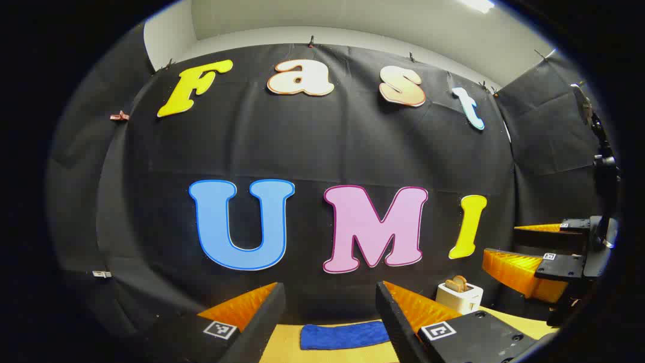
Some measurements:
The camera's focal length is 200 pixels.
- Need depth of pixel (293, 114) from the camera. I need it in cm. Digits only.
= 59.7
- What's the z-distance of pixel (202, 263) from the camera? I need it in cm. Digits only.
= 49.7
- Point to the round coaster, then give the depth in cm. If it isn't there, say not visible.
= not visible
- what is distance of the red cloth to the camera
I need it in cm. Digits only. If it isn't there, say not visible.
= not visible
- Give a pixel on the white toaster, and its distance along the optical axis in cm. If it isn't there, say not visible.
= (459, 295), 46.2 centimeters
